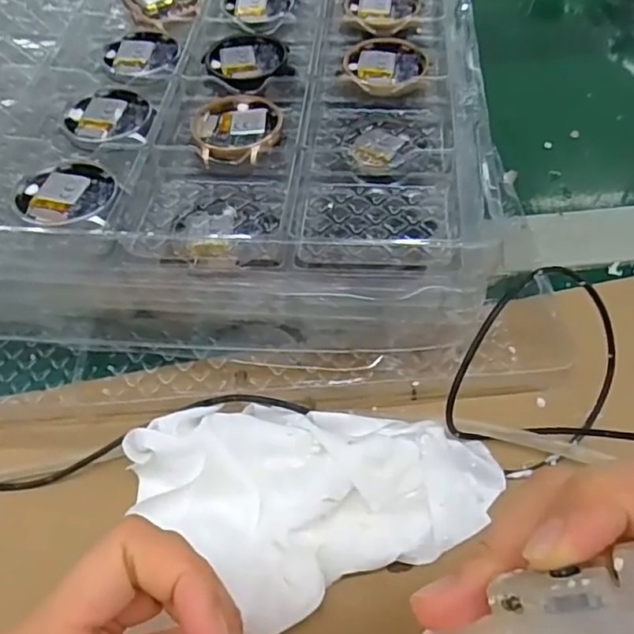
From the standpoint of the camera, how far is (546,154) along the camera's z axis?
0.39m

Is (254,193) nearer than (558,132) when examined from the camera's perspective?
Yes

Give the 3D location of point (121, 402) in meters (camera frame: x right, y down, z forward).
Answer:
(-0.091, 0.040, 0.279)

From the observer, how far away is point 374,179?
0.906 ft

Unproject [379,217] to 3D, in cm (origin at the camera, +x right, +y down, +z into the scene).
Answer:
(2.7, -4.3, 25.9)

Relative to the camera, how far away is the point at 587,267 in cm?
32.7

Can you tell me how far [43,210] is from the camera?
25.7cm

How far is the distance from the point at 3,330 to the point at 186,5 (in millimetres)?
218

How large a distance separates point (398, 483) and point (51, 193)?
19.4cm

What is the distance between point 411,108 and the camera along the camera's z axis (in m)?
0.31

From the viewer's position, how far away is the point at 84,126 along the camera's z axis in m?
0.29

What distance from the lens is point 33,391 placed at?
284mm

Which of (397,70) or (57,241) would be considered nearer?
(57,241)

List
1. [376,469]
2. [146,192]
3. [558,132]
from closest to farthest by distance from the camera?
[376,469] < [146,192] < [558,132]

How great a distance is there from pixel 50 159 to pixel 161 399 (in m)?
0.12

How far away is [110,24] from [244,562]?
0.32m

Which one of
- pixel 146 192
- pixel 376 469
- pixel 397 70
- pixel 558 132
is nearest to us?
pixel 376 469

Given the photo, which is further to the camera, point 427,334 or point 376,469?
point 427,334

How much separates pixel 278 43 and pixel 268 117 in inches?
2.59

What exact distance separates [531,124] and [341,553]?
0.31 m

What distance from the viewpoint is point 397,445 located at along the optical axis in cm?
24.0

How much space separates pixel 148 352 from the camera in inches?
11.55

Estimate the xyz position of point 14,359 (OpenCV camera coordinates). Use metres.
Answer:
(-0.149, 0.021, 0.295)
